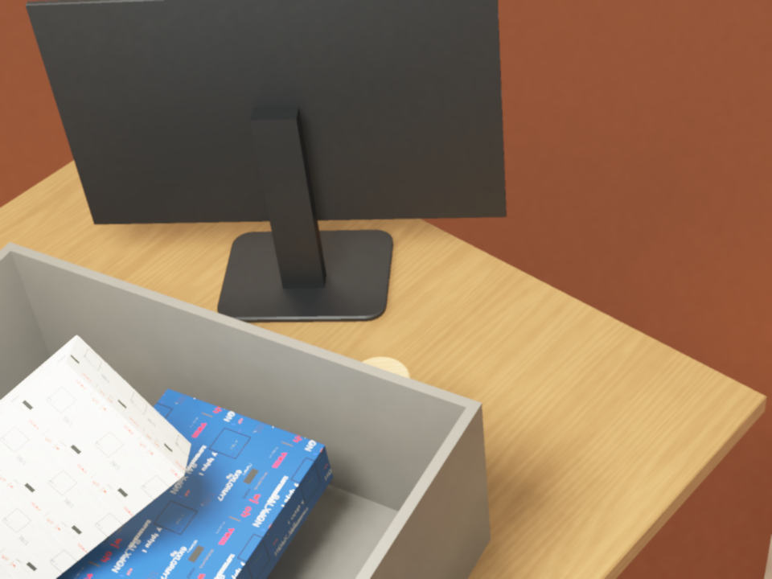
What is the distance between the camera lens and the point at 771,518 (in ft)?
7.699

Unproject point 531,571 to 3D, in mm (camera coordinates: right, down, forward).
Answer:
(153, 296, 1437)

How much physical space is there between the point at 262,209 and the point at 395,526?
608mm

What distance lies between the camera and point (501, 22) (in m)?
3.540

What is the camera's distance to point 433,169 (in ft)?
5.422

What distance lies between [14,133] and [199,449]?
2.159 meters

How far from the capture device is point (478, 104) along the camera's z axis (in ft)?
5.188

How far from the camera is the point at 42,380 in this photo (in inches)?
48.60

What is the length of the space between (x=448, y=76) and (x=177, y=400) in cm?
47.5

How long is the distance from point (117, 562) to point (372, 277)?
0.574m

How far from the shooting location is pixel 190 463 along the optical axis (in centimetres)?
141.4

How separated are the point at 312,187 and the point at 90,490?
54.9cm

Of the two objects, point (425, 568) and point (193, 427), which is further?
point (193, 427)

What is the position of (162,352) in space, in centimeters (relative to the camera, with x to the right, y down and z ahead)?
(-25.0, 7.1, 153.3)

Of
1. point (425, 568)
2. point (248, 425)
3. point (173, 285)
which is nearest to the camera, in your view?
point (425, 568)

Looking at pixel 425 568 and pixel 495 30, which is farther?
pixel 495 30

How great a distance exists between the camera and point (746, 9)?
11.427ft

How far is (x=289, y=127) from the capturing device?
1.593 metres

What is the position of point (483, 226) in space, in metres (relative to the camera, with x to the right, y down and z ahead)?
(0.212, -0.137, 2.967)

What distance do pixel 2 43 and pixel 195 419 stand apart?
251.8 centimetres

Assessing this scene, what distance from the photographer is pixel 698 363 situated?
1627 millimetres

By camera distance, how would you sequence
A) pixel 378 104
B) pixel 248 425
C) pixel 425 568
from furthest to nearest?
1. pixel 378 104
2. pixel 248 425
3. pixel 425 568
